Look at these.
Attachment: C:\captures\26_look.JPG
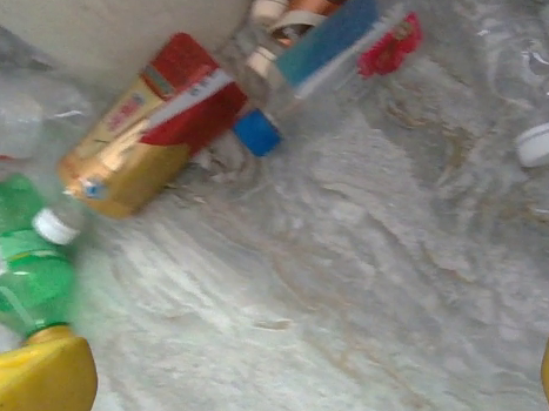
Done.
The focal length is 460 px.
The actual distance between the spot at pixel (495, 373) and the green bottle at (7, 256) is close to 332 millimeters.
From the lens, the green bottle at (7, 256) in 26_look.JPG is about 340 millimeters away.
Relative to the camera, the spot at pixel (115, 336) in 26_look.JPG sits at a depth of 357 millimeters.
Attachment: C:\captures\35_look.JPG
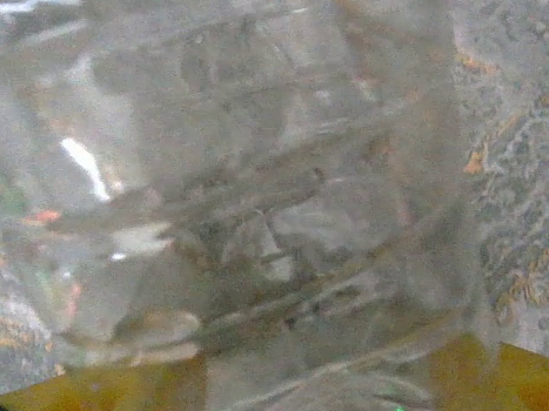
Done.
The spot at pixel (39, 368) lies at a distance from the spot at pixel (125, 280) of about 30 millimeters.
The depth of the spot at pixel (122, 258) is 96 millimeters.
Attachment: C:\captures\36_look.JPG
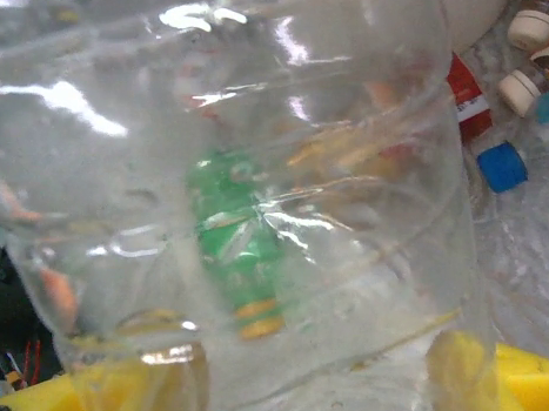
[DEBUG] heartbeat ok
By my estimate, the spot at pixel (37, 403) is 70 millimeters from the camera.
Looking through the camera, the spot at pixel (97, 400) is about 75 millimeters away.
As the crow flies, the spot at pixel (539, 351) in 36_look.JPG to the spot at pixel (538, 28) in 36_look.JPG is 225 millimeters.
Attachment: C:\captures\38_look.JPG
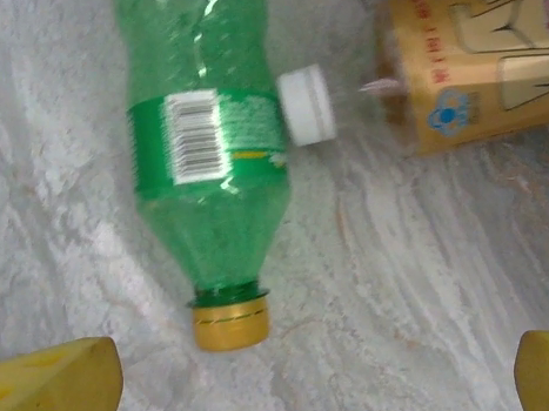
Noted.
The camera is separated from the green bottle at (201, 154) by 159 millimeters.
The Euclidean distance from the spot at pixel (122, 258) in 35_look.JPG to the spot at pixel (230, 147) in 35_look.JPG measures 32 millimeters.
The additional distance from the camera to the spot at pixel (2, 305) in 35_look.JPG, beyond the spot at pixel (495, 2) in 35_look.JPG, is 23 millimeters.
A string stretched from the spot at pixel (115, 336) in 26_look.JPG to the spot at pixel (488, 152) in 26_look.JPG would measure 300 millimeters.
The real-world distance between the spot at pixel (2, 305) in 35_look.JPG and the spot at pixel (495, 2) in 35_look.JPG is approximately 115 millimeters.
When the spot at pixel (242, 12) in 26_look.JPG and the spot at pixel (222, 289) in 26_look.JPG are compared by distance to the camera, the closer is the spot at pixel (222, 289) in 26_look.JPG.
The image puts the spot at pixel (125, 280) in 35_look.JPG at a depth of 97 millimeters.
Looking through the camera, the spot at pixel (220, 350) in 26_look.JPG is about 324 millimeters away.
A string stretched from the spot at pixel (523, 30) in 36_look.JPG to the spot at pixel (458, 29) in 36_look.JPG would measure 46 millimeters.
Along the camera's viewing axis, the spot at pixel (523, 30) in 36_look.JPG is 316 millimeters out.
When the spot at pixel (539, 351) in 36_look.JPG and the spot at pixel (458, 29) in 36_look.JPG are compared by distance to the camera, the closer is the spot at pixel (539, 351) in 36_look.JPG.
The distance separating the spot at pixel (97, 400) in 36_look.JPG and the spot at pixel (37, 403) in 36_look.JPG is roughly 9 millimeters.
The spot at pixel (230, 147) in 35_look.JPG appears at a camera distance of 88 millimeters.
